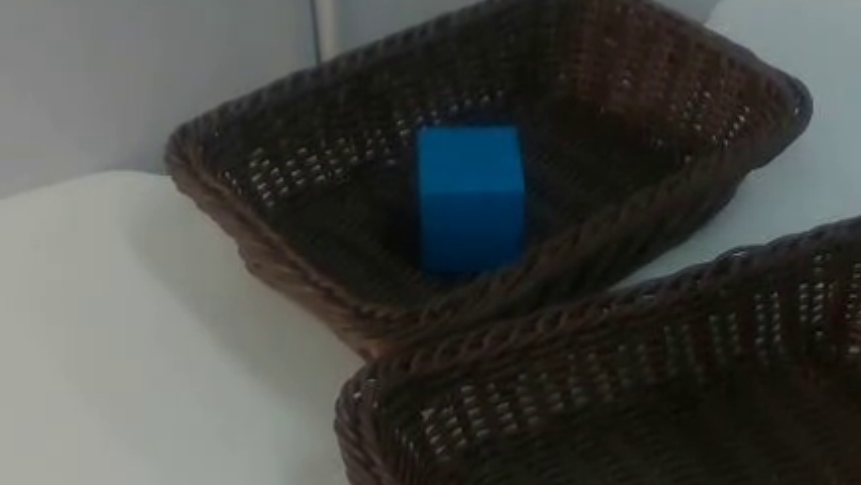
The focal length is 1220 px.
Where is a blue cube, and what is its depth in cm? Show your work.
Location: (467, 164)
Edges: (419, 200), (523, 200)
Apparent size = 523 - 419 = 104 px
True size ≈ 4.8 cm
Depth = focal length · true size / apparent size = 1220 · 4.8 / 104 = 56.3 cm
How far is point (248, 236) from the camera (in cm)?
54.0
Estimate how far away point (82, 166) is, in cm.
67.3
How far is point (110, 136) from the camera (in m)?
0.670
